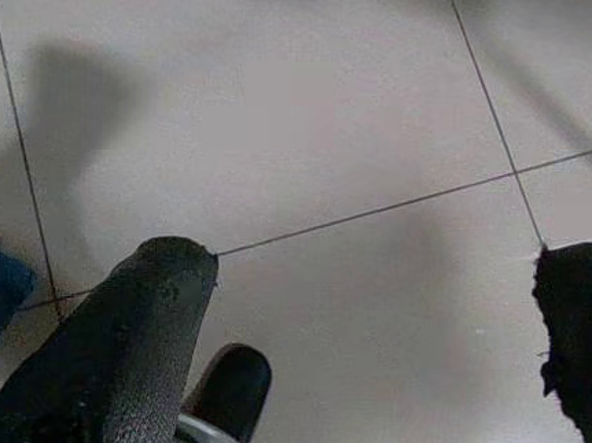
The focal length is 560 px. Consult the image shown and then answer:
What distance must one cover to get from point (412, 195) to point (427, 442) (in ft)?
0.960

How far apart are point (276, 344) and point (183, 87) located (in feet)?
1.106

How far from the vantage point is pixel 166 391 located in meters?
0.081

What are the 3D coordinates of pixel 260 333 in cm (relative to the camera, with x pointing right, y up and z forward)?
(-4.0, -12.9, 63.8)

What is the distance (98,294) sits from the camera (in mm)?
83

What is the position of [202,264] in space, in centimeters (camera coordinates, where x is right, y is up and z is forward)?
(-1.6, -0.7, 9.8)

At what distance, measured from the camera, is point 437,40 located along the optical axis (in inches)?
28.80

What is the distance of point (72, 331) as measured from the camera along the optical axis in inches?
2.86

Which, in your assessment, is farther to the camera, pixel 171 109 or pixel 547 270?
pixel 171 109

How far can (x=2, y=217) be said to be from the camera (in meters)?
0.650

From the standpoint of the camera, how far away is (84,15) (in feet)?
2.311

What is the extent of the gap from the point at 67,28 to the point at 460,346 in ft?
2.044

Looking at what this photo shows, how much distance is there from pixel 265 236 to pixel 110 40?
317 mm

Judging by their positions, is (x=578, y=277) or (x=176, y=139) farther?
(x=176, y=139)

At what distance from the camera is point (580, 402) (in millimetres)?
79

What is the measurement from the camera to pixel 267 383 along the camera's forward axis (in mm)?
620

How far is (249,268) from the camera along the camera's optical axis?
0.653m

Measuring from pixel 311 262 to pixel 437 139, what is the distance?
230 millimetres

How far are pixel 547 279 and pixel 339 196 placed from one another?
58.6 cm

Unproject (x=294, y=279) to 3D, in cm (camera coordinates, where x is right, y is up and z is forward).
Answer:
(-0.1, -6.8, 65.4)
